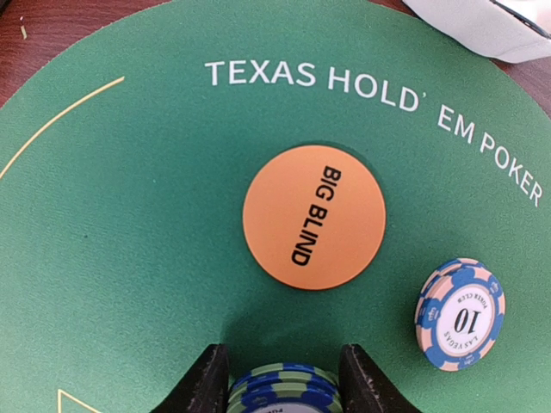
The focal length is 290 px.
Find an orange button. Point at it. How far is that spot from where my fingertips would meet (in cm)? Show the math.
Where the fingertips would meet: pixel (284, 360), depth: about 9.2 cm
Orange button: pixel (314, 212), depth: about 9.7 cm
Forward = object depth - fingertip depth = 9.7 - 9.2 = 0.5 cm
Right of the fingertips: about 1.0 cm
Down from the fingertips: about -5.2 cm
Distance = sqrt(forward^2 + right^2 + down^2) = sqrt(0.5^2 + 1.0^2 + (-5.2)^2) = 5.3 cm
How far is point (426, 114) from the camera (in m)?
0.105
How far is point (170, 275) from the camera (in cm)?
9.7
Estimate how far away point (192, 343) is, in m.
0.095
